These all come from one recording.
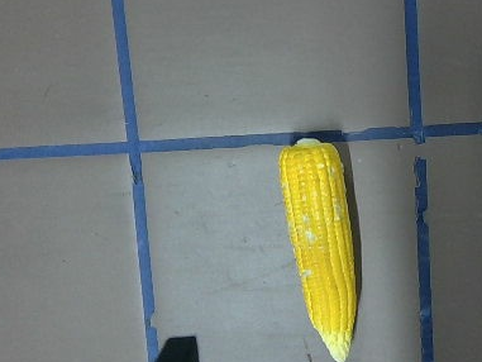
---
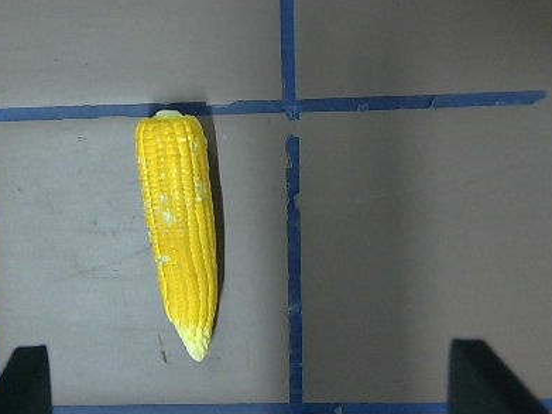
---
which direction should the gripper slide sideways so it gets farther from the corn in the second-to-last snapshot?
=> right
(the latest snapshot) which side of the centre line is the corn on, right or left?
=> left
